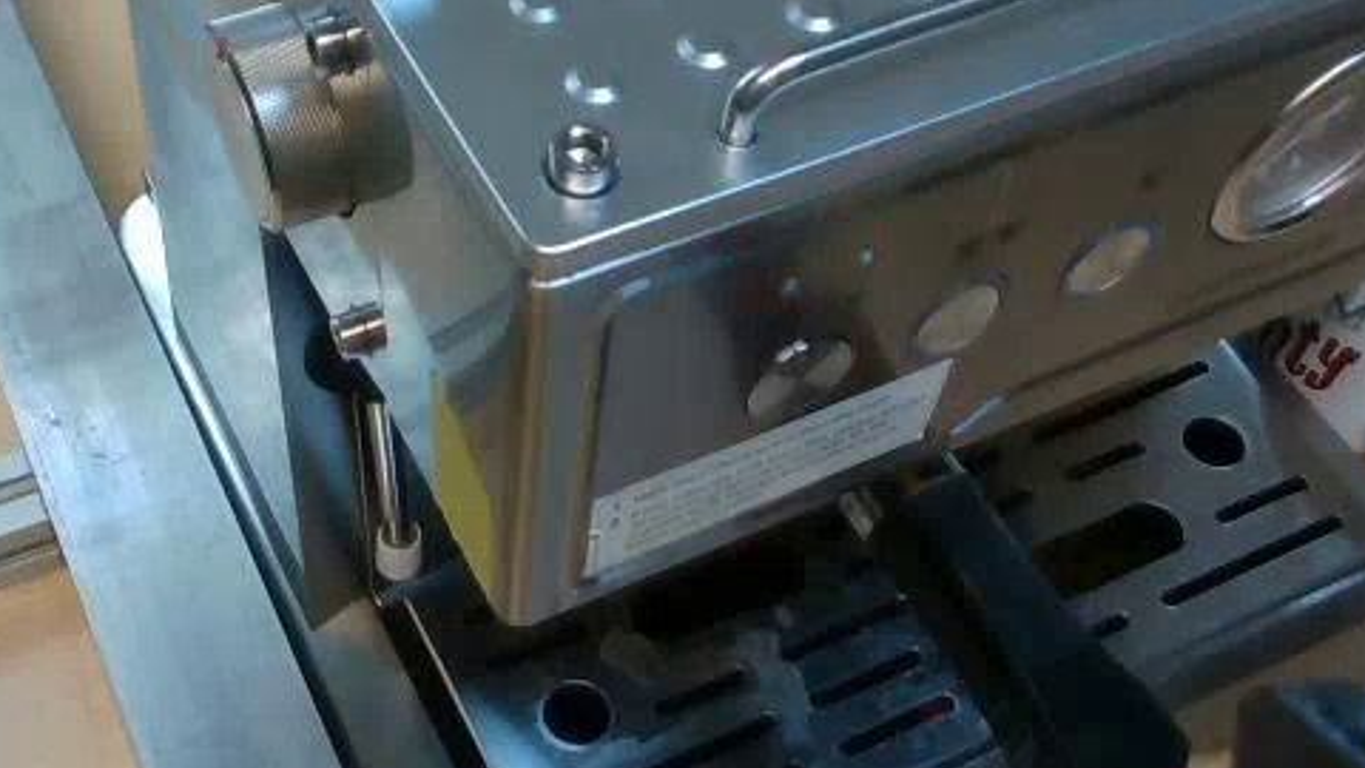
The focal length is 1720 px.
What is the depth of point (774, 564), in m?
0.51
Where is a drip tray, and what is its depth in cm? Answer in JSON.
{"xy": [672, 738], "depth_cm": 47.8}
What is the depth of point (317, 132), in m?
0.29
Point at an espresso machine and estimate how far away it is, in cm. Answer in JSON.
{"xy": [749, 174], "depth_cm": 23.2}
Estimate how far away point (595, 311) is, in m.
0.23
